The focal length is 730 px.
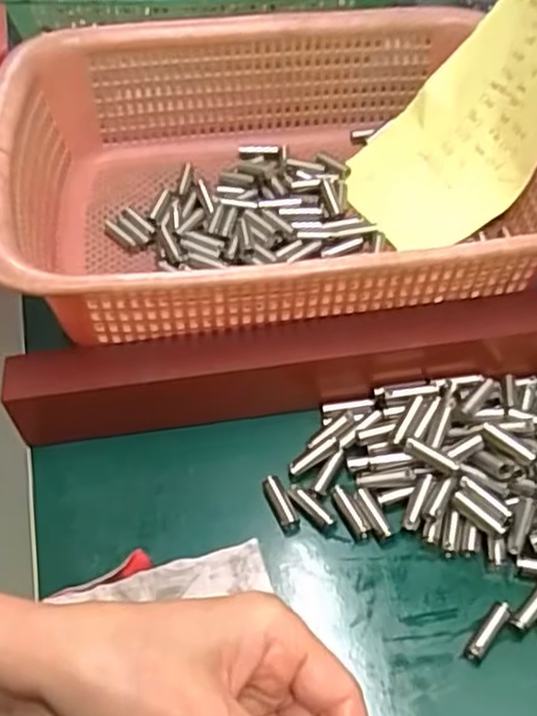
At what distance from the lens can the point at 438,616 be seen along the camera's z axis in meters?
0.28

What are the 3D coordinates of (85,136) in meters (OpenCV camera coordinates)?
(-0.112, -0.135, 0.455)

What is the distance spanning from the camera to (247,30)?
44.1 cm

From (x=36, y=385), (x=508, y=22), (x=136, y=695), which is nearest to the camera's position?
(x=136, y=695)

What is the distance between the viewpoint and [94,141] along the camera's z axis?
0.46 m

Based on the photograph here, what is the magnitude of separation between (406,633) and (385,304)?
146 mm

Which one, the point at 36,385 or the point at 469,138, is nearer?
the point at 36,385

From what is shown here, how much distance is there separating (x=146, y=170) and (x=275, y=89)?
95 mm

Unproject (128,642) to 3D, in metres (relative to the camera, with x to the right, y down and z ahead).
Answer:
(-0.041, 0.084, 0.210)

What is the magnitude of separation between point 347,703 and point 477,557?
0.10m

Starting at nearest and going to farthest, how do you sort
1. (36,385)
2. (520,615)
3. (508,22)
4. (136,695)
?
(136,695), (520,615), (36,385), (508,22)

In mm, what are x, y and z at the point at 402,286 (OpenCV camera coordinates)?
(61, -32, 333)

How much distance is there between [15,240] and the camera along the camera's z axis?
31.3 centimetres

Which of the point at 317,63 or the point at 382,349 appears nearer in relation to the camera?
the point at 382,349

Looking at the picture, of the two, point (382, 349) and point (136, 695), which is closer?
point (136, 695)

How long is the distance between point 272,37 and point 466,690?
0.37 m

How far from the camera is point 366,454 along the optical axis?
32.6cm

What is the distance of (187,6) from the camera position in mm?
453

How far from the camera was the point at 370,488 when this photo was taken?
1.030 ft

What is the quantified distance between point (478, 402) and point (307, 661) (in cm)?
14.3

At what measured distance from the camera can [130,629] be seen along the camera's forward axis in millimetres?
214

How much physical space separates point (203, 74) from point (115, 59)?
0.172 feet

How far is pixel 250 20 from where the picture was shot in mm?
442
